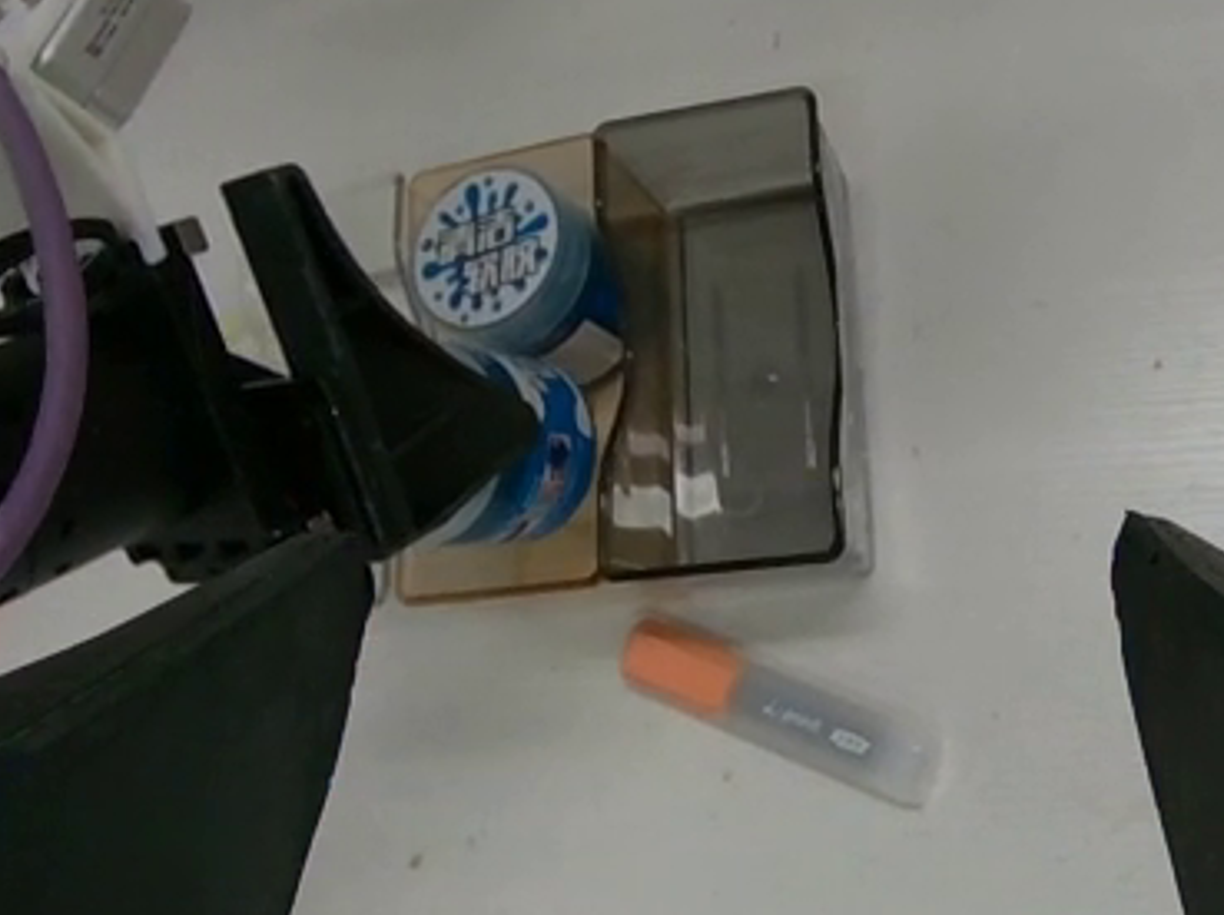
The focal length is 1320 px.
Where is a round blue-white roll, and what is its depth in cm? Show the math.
Pixel: (505, 266)
Edge pixels: (412, 261), (605, 261)
Size in pixels = 605 - 412 = 193 px
Actual size ~ 6.9 cm
Distance = focal length * actual size / size in pixels = 1320 * 6.9 / 193 = 47.2 cm
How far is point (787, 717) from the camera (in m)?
0.440
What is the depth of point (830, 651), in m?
0.453
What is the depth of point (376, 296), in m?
0.338
